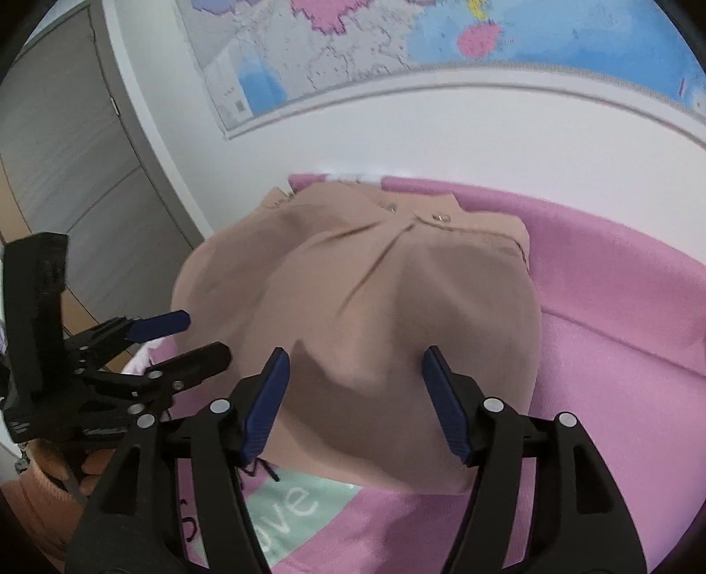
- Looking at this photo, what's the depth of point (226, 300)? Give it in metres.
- It's roughly 0.204 m from the lens.
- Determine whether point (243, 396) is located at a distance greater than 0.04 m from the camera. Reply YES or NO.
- YES
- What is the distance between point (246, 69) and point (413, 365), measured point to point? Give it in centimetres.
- Estimated: 40.9 cm.
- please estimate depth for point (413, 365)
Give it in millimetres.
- It's about 113 mm away.
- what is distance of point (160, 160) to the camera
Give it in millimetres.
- It's roughly 843 mm from the lens.
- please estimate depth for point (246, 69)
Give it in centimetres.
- Somewhere near 26.7 cm.
